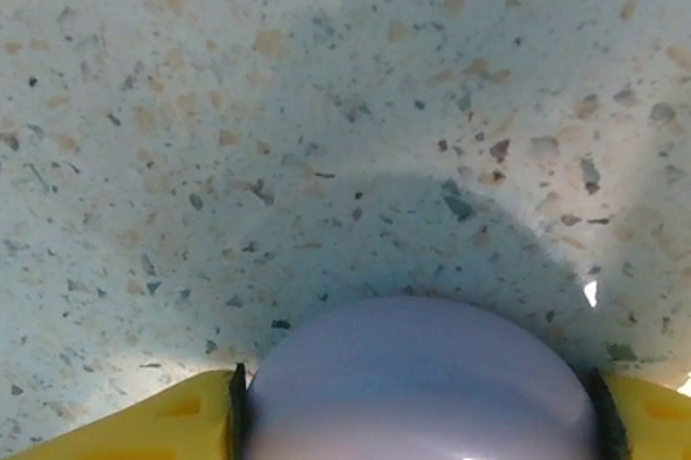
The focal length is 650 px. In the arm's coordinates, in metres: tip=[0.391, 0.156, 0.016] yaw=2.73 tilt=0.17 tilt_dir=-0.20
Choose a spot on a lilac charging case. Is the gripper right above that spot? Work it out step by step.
Lilac charging case: pixel (421, 435)
Where the gripper would land: (427, 414)
Error right in the picture ≈ 0.001 m
Error up in the picture ≈ 0.012 m, ignoring height (the point only appears below the landing spot because of the viewpoint)
Picture right, in the arm's axes = (cos(yaw), sin(yaw)) = (cos(2.73), sin(2.73)) = (-0.916, 0.400)
Picture up, in the arm's axes = (-sin(yaw), cos(yaw)) = (-0.400, -0.916)
Move = error right × picture right + error up × picture up = 0.001 × (-0.916, 0.400) + 0.012 × (-0.400, -0.916) = (-0.006, -0.011) m
Target = tip + move = (0.391, 0.156) + (-0.006, -0.011) = (0.385, 0.145) m
Length of the move = √((-0.006)² + (-0.011)²) = 0.013 m
Lined up (within 0.02 m)? 0.013 < 0.02, so yes
